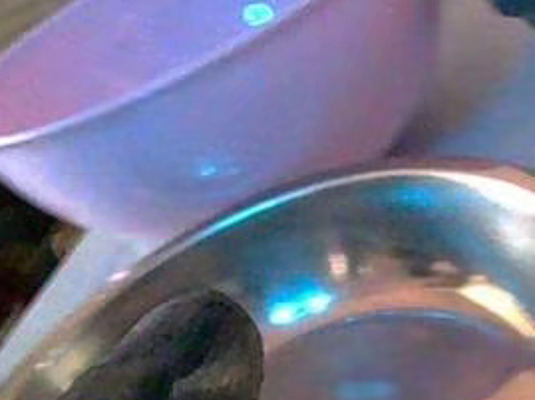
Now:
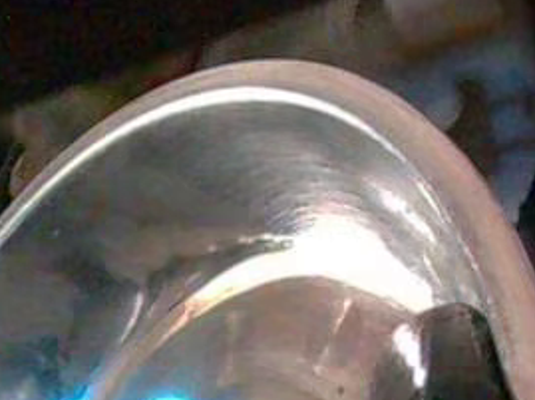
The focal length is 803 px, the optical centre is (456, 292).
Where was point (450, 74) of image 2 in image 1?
hidden
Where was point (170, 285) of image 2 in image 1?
out of view
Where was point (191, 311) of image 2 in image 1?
out of view
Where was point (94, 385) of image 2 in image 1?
out of view
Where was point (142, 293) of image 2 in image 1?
out of view
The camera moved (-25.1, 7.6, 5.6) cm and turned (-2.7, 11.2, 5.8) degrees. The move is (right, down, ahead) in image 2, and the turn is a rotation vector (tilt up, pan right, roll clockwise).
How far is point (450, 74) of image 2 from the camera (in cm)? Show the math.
Same point in image 1: hidden, so can't triangulate
Depth by eye ≈ 86.3 cm
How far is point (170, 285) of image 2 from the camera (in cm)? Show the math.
Same point in image 1: out of view, so can't triangulate
Depth by eye ≈ 17.2 cm
